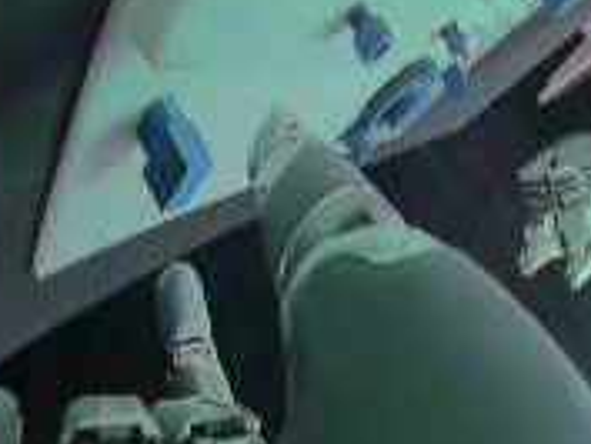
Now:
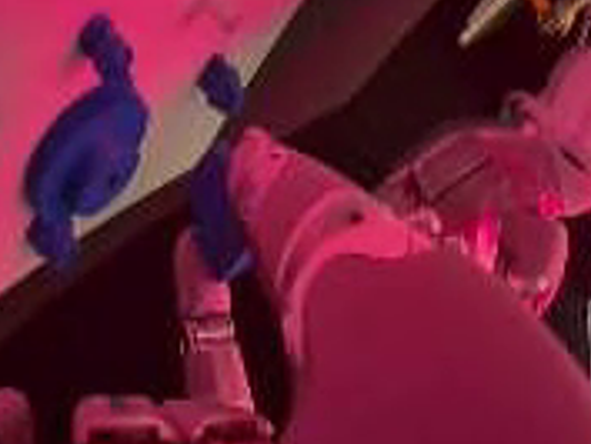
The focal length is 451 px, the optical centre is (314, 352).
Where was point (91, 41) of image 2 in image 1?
[449, 32]
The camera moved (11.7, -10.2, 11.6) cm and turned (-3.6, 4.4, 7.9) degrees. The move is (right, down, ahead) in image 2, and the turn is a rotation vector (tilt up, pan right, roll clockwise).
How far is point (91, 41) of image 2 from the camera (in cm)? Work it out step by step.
Same point in image 1: (449, 32)
Lens distortion: too large to triangulate
Depth by eye ~ 12.8 cm
